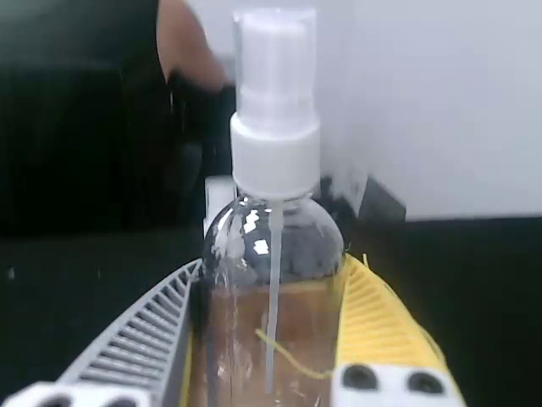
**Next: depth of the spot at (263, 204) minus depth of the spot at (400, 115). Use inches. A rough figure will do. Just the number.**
-45

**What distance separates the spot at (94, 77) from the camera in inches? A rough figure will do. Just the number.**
22

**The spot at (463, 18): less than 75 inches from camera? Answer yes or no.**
yes

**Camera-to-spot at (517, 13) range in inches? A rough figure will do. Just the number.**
31

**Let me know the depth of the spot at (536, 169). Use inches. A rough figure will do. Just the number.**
30

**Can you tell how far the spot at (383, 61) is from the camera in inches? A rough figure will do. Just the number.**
53

